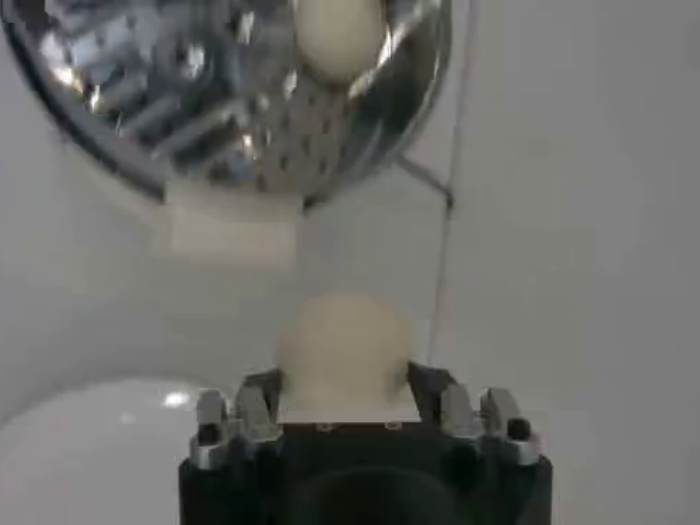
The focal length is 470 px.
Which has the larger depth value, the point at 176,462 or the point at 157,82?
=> point at 176,462
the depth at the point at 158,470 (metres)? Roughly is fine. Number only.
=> 0.42
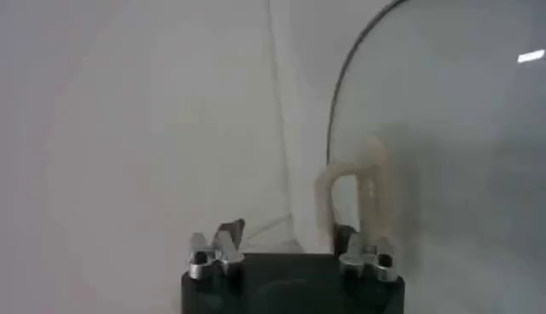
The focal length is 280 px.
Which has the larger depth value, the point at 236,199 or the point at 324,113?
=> point at 236,199
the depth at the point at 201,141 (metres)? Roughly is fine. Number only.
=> 0.57
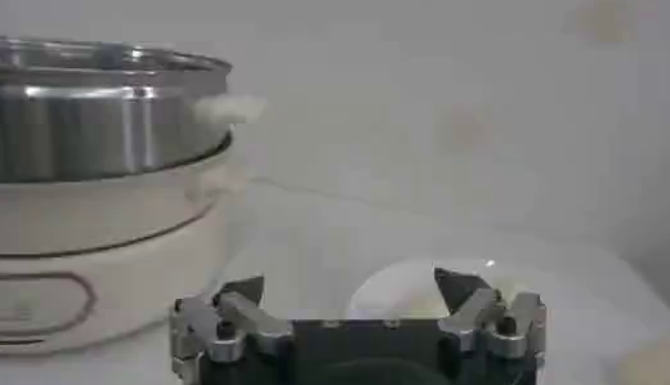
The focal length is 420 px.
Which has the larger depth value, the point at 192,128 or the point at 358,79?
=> point at 358,79
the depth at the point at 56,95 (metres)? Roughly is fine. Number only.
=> 0.26
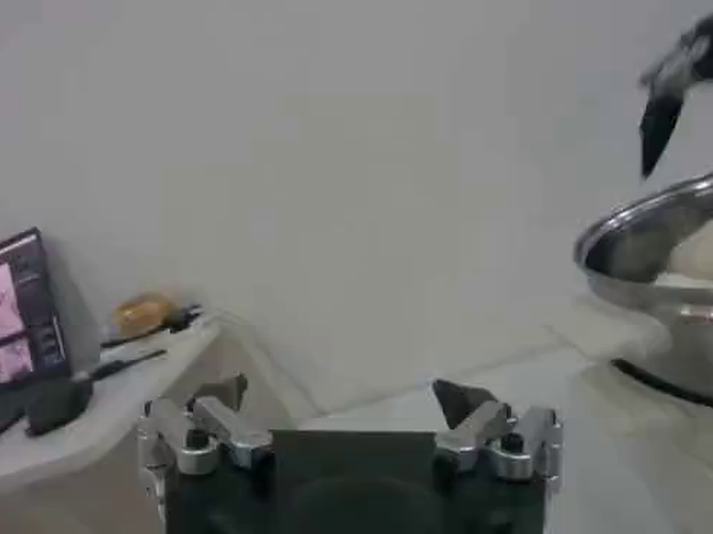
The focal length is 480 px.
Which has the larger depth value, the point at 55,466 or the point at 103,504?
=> point at 103,504
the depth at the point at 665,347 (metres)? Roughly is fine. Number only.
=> 0.30
